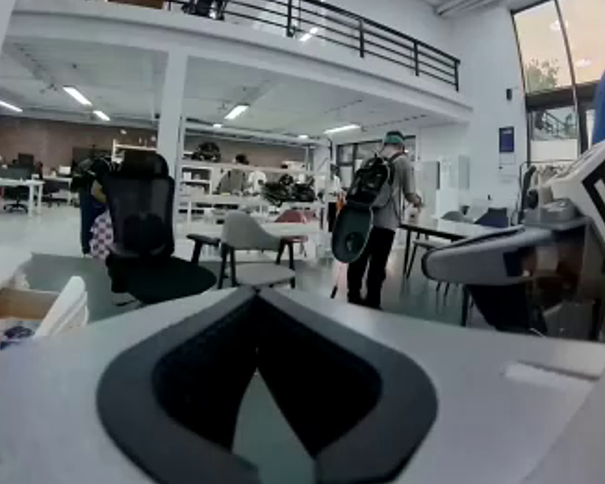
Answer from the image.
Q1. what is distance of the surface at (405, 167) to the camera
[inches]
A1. 88.3 inches, roughly.

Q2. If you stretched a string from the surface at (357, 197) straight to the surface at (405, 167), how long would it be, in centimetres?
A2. Best guess: 47.3 centimetres.

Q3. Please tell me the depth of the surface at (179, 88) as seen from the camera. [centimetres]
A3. Around 260.2 centimetres.

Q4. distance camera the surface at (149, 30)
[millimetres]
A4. Maybe 2216 millimetres.

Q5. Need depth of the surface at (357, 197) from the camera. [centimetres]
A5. About 234.2 centimetres.

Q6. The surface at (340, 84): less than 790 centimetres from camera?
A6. Yep

